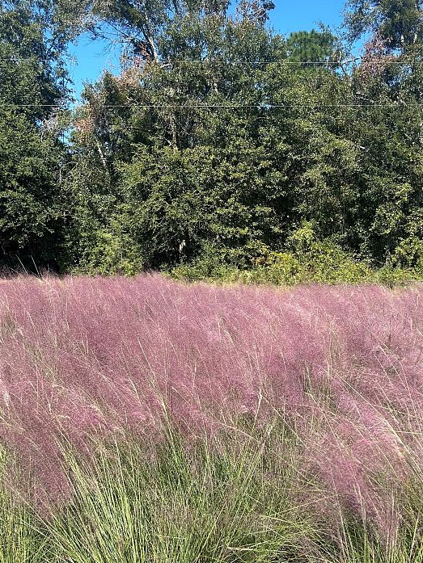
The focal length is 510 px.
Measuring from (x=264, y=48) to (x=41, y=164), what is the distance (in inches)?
324

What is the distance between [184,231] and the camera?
628 inches

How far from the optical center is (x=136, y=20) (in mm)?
21956

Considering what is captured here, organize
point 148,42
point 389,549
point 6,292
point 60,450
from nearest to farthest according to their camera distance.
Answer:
point 389,549 → point 60,450 → point 6,292 → point 148,42

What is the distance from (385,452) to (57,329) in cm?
290

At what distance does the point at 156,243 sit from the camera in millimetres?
16347

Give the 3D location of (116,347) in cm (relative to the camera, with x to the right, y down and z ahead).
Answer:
(-63, 44, 331)

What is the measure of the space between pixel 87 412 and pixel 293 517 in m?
0.97

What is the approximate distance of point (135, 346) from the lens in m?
3.32

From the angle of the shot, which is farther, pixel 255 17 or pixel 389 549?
pixel 255 17

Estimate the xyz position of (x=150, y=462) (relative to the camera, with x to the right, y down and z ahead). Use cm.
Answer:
(-26, 79, 215)

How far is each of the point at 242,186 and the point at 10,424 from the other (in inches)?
556

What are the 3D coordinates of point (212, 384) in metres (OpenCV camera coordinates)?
(0.00, 0.51, 2.50)

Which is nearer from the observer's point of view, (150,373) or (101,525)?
(101,525)

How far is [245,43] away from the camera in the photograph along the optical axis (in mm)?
16220

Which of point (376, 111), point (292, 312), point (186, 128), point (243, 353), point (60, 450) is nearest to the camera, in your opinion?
point (60, 450)

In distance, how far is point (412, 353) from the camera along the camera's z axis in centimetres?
293

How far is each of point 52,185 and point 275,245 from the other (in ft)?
27.4

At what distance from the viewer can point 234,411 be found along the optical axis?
2.44 metres

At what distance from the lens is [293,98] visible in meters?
15.7

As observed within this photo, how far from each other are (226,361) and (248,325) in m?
1.01

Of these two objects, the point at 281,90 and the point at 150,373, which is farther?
the point at 281,90

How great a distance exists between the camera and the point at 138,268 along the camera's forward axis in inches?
652
